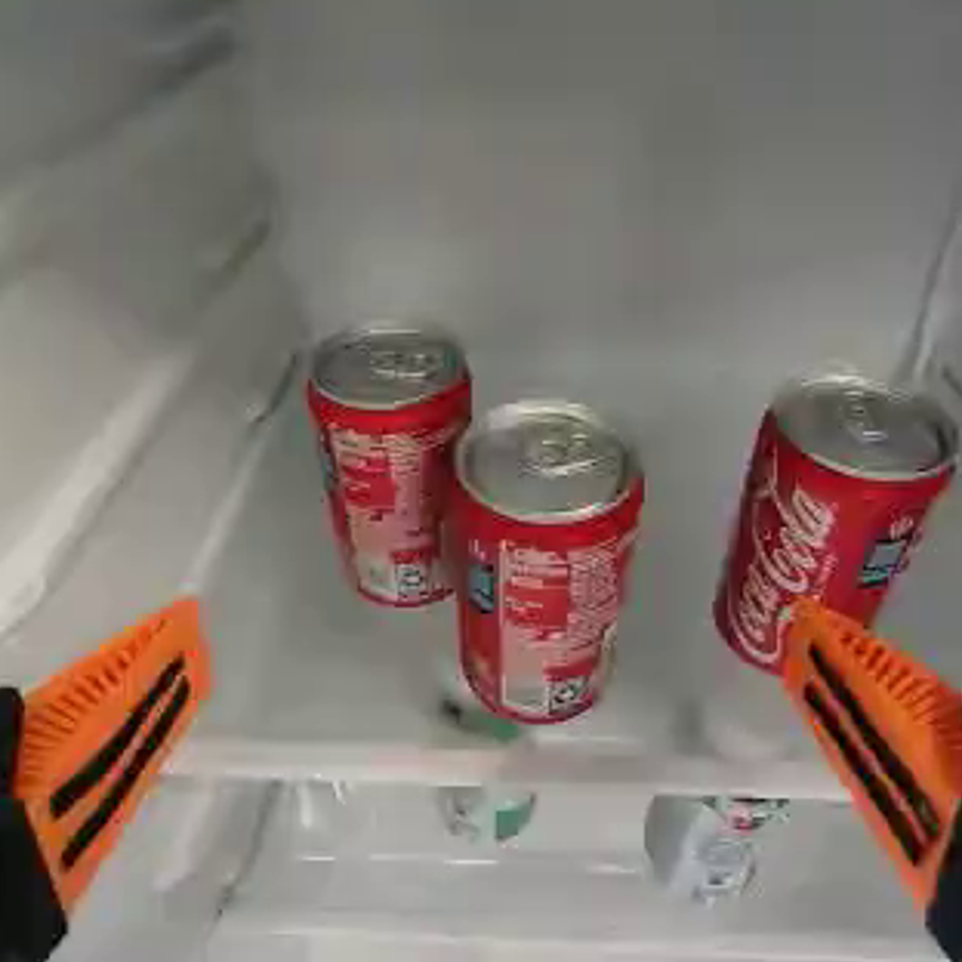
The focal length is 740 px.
To line the red drink can at [855, 457] up horizontally with the separate can at [547, 482] in the image, which way should it not slide, right or left?

right

Would the red drink can at [855, 457] be left of centre in a horizontally flipped copy of this image?

yes

